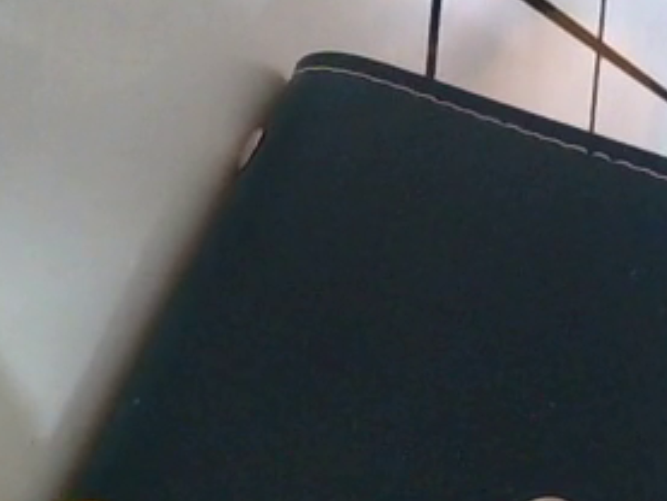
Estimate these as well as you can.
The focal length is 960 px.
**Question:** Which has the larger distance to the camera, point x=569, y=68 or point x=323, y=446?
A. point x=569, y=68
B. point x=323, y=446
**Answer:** A.

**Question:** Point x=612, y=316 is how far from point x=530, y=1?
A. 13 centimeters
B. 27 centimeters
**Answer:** A.

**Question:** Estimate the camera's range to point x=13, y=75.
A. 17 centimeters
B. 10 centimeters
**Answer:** B.

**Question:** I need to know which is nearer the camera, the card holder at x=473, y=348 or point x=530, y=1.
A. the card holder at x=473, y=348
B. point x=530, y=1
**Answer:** A.

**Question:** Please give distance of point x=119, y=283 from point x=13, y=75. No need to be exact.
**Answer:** 3 centimeters

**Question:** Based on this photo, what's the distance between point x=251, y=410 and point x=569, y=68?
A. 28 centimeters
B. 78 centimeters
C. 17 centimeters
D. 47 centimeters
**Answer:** C.

